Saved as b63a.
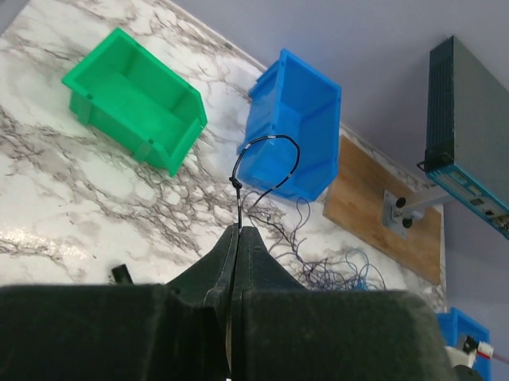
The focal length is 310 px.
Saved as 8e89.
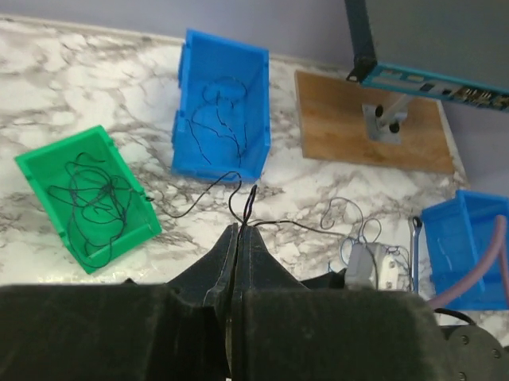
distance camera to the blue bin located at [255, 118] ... 573 mm
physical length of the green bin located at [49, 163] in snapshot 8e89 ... 184 mm
